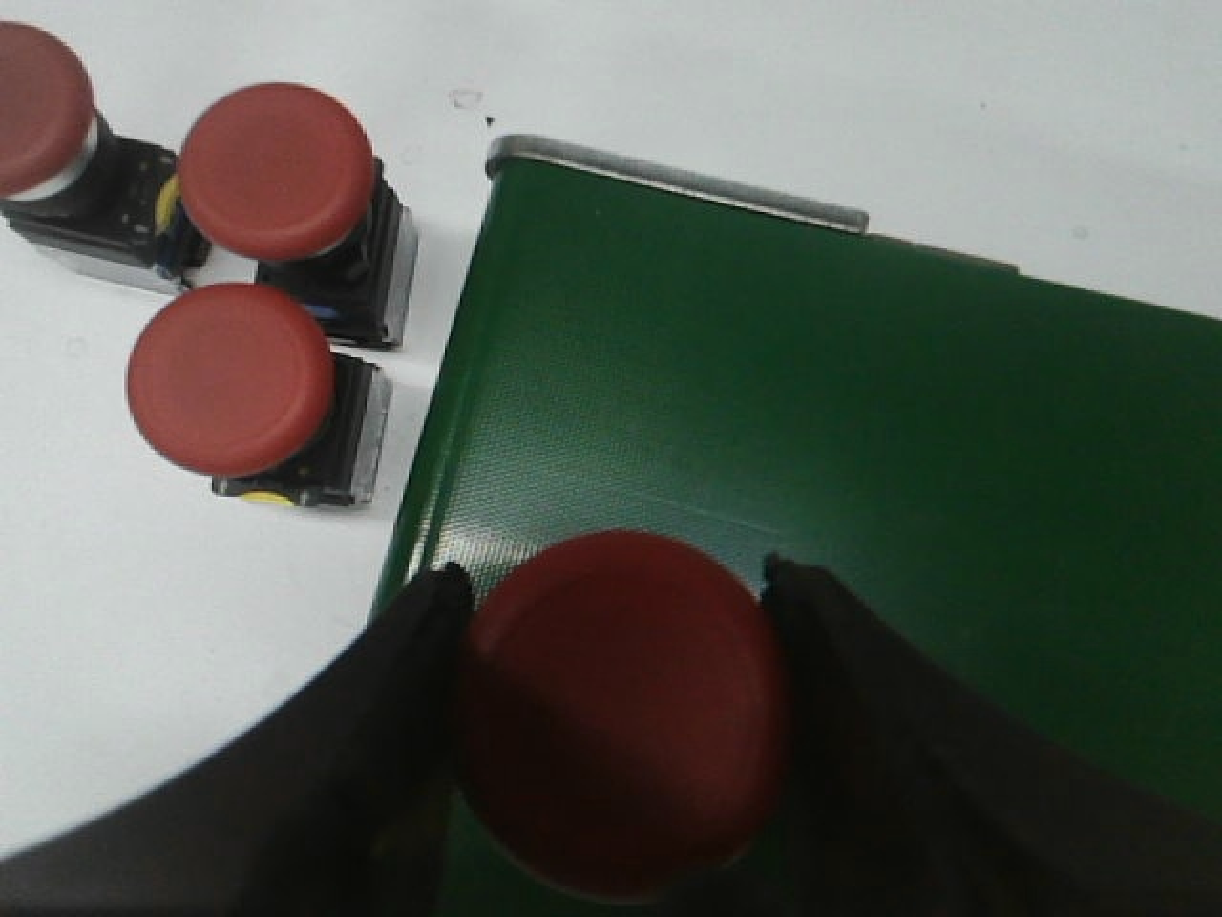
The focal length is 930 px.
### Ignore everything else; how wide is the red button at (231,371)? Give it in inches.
roughly 1.5 inches

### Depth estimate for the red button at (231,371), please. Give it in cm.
roughly 18.1 centimeters

